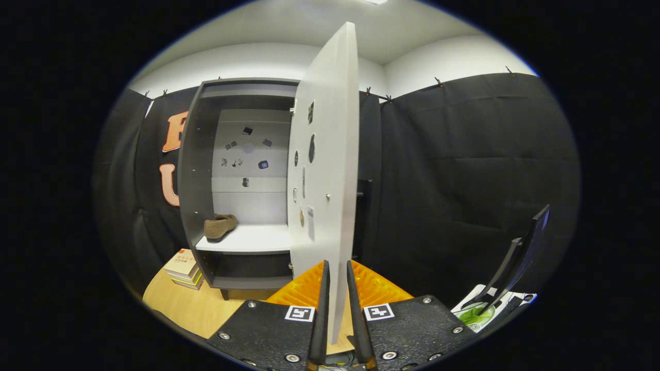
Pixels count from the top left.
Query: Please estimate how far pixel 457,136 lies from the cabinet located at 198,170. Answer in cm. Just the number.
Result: 115.8
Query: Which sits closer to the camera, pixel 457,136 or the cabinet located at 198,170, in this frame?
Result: cabinet located at 198,170
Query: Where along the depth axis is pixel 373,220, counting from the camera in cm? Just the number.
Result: 110.0
